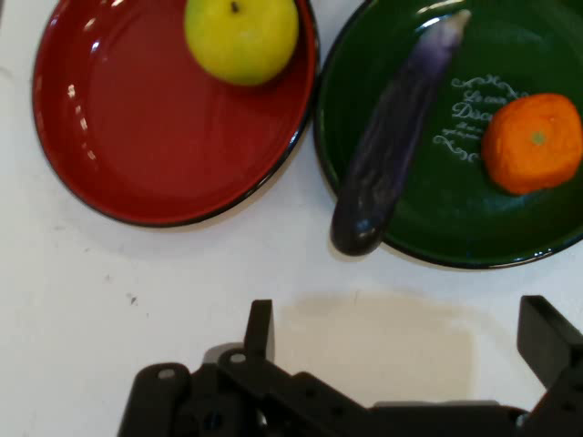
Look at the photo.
<question>What is the maximum extent of the eggplant (millimeters)?</question>
<answer>184 mm</answer>
<question>What would you say the width of the eggplant is (millimeters)?</question>
<answer>35 mm</answer>
<question>How far is the eggplant from where the picture was taken (millimeters)?</question>
<answer>359 mm</answer>
<question>Which one is more in the foreground, the green plate at <454, 220> or the red plate at <158, 145>?</question>
<answer>the green plate</answer>
